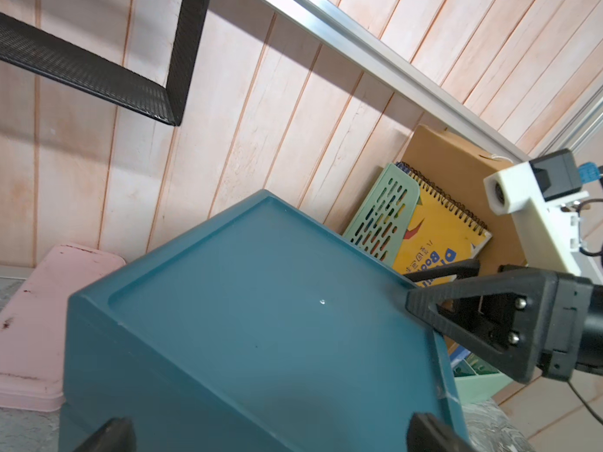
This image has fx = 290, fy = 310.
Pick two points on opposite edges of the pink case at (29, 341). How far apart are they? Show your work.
Actual span ≈ 19.1 cm
Edges: (0, 406), (73, 244)
Apparent span = √((73 − 0)² + (406 − 244)²) = 178 px
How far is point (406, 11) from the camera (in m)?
0.37
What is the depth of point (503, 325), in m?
0.19
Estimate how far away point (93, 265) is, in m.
0.38
